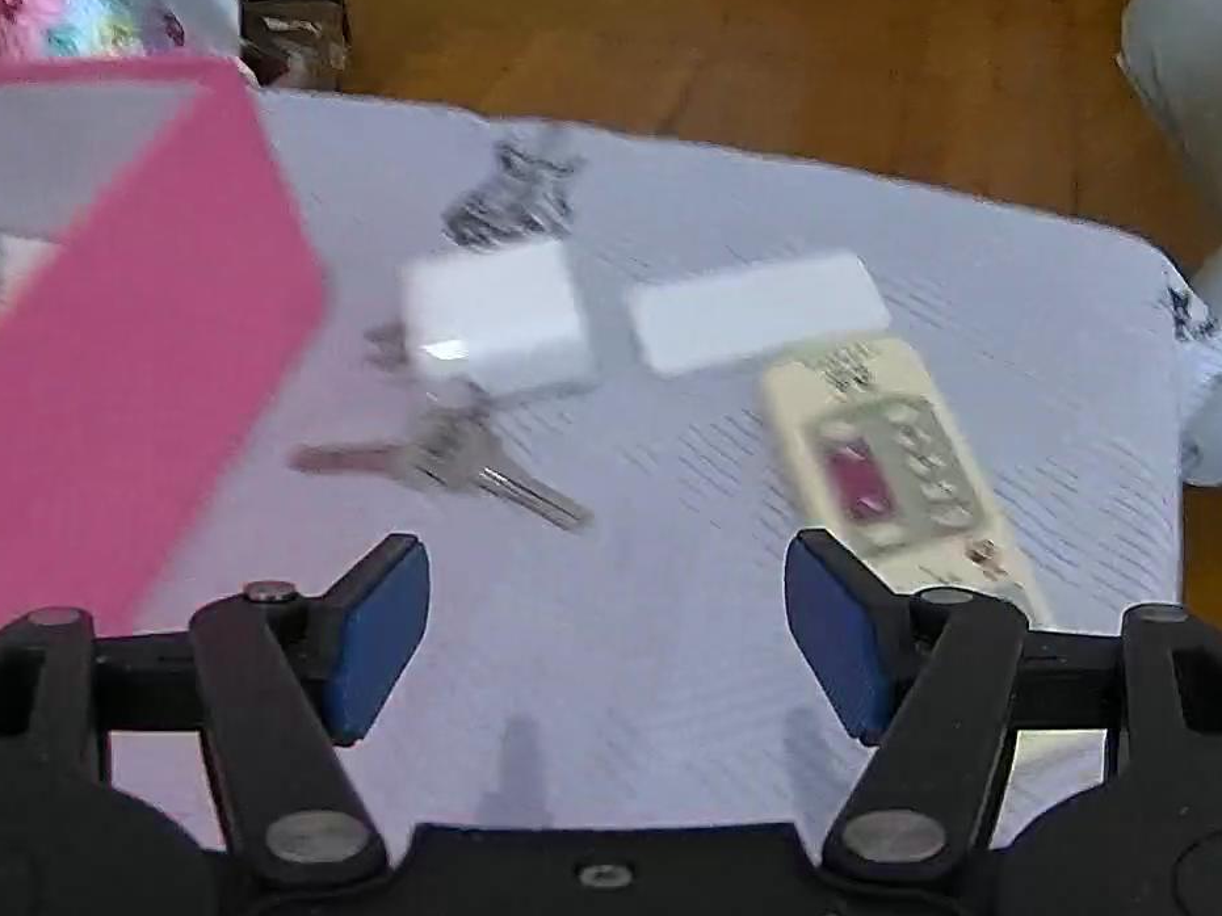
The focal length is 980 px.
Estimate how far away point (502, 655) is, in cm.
25.3
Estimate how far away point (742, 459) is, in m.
0.290
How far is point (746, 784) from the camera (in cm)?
21.7
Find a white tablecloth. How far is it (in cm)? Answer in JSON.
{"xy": [617, 675], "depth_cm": 24.4}
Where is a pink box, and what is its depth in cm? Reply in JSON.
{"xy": [92, 373], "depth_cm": 24.4}
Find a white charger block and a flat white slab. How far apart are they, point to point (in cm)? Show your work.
White charger block: pixel (499, 320), depth ≈ 30.5 cm
Flat white slab: pixel (755, 314), depth ≈ 32.8 cm
Gap across the image ≈ 8.4 cm
Depth gap = 32.8 − 30.5 = 2.3 cm
Distance = √(gap across the image² + depth gap²) = √(8.4² + 2.3²) = 8.7 cm
